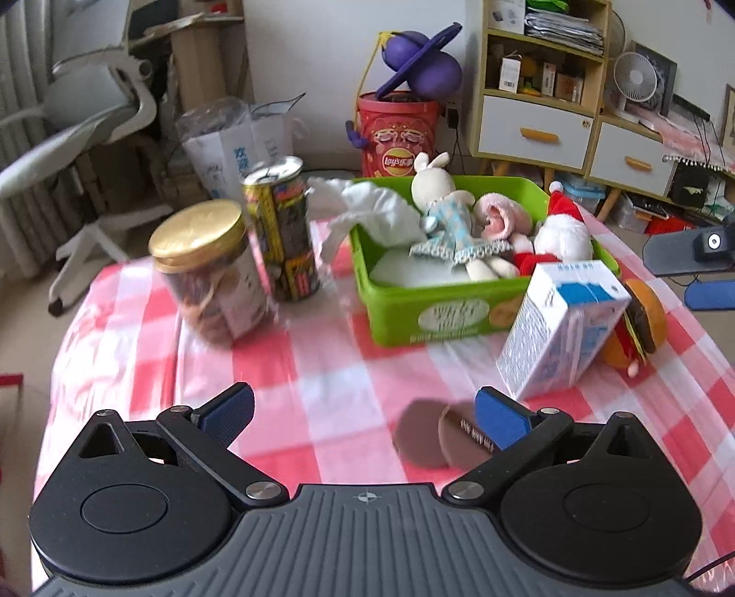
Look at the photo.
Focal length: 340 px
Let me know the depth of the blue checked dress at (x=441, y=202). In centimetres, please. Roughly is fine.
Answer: 32
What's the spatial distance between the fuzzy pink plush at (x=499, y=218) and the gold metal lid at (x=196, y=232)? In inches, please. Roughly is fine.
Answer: 11
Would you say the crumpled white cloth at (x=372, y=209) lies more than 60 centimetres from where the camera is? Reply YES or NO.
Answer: NO.
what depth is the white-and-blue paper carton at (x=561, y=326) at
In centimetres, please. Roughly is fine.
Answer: 18
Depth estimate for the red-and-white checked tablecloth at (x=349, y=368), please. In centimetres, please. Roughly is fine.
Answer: 27
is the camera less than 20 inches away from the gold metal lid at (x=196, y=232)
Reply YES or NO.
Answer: YES.
